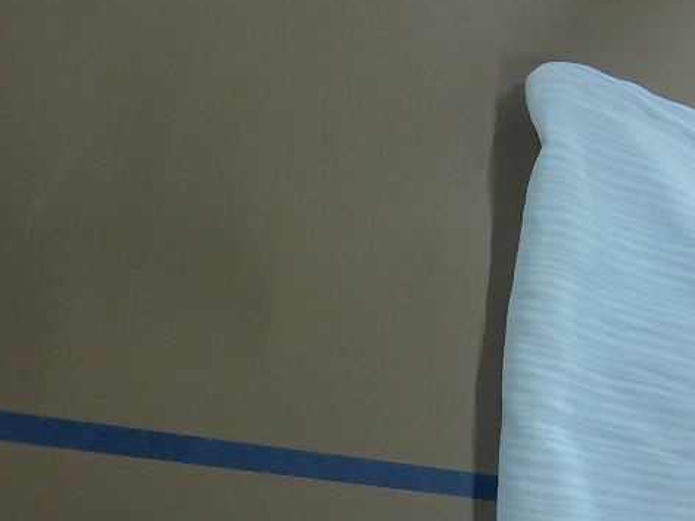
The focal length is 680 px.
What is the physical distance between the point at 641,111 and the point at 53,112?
26.3 centimetres

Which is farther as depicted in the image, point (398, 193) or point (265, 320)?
point (398, 193)

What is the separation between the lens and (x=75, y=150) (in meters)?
0.272

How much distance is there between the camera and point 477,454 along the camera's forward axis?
281mm

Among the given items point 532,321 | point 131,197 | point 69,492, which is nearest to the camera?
point 69,492

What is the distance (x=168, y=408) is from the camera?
0.259m

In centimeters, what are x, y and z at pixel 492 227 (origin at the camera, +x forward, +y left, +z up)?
(30.8, -6.6, 1.5)

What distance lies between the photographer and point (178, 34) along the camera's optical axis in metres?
0.293

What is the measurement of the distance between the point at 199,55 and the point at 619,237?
208 millimetres

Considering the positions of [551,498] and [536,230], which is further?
[536,230]

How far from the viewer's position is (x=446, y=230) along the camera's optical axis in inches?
11.88

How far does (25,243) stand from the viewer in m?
0.260

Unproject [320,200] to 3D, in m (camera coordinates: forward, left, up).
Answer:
(0.291, 0.011, 0.025)

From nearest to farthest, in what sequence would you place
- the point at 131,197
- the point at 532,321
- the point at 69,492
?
1. the point at 69,492
2. the point at 131,197
3. the point at 532,321

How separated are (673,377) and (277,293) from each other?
0.611 feet

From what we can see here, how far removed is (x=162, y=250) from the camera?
271mm

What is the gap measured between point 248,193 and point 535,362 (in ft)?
0.464

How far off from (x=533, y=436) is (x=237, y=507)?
0.398ft

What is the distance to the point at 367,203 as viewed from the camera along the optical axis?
29.5 centimetres

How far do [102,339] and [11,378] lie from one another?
32 millimetres

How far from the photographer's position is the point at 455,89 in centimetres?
32.1

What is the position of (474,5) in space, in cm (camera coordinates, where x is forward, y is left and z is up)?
(33.4, -6.3, 12.6)

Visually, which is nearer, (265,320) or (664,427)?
(265,320)
